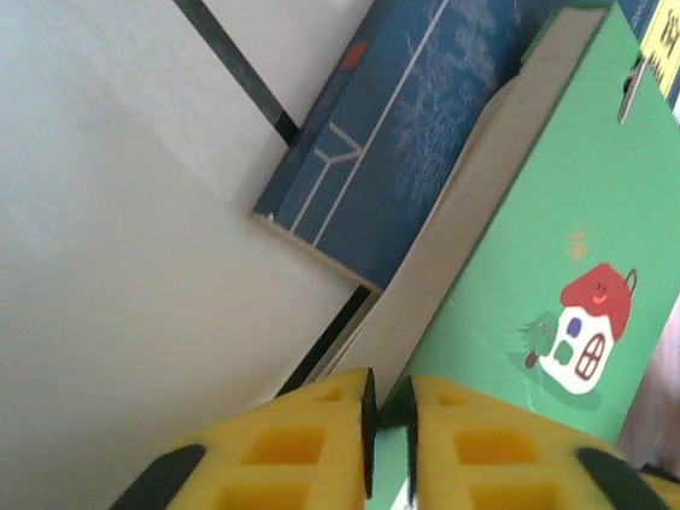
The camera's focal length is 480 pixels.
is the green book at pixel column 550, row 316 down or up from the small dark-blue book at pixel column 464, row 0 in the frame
down
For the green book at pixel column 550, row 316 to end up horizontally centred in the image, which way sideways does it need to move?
left
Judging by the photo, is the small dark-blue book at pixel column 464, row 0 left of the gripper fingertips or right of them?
right
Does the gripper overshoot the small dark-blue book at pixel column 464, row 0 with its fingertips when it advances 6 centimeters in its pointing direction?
yes
